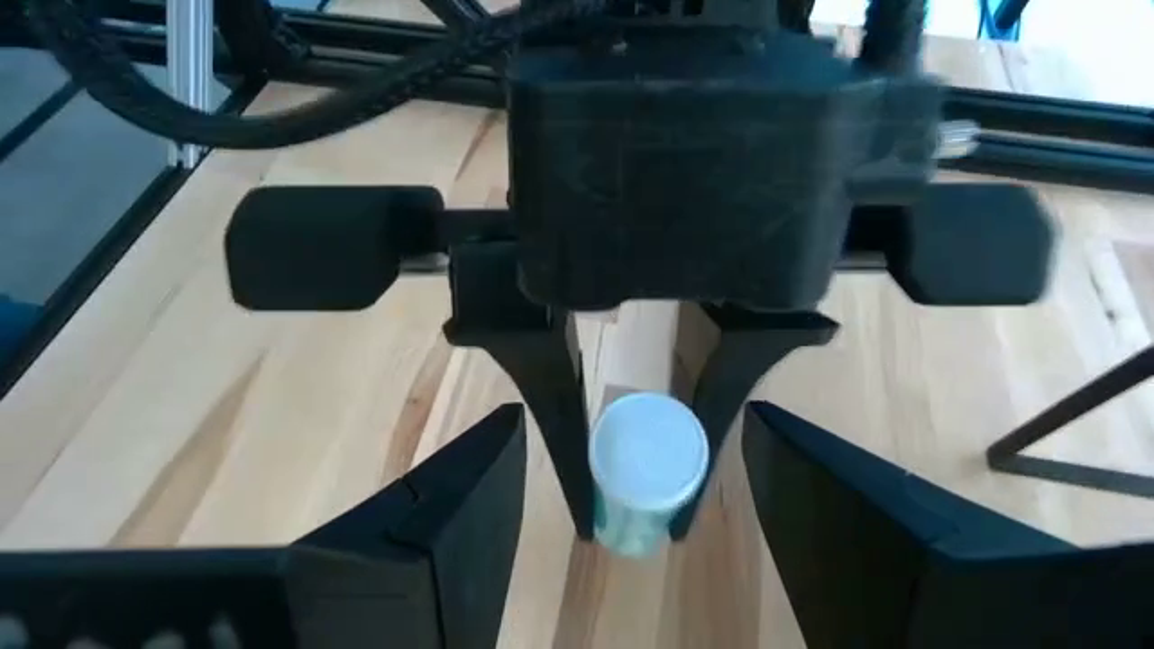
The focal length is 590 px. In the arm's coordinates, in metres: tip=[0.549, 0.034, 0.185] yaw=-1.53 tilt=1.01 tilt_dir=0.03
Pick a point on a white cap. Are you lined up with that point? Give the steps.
White cap: at (646, 440)
Where the gripper would land if it went straight down: (645, 423)
Gap right in the image ≈ 0.002 m
Gap up in the image ≈ 0.006 m (measured parallel to the ground, though from here the point appears below the landing spot)
Image right, in the arm's axes = (cos(yaw), sin(yaw)) = (cos(-1.53), sin(-1.53)) = (0.041, -0.999)
Image up, in the arm's axes = (-sin(yaw), cos(yaw)) = (0.999, 0.041)
Move = gap right × image right + gap up × image up = 0.002 × (0.041, -0.999) + 0.006 × (0.999, 0.041) = (0.006, -0.002) m
Target = tip + move = (0.549, 0.034) + (0.006, -0.002) = (0.555, 0.032) m
Length of the move = √(0.006² + (-0.002)²) = 0.006 m
Lined up (within 0.02 m)? 0.006 < 0.02, so yes
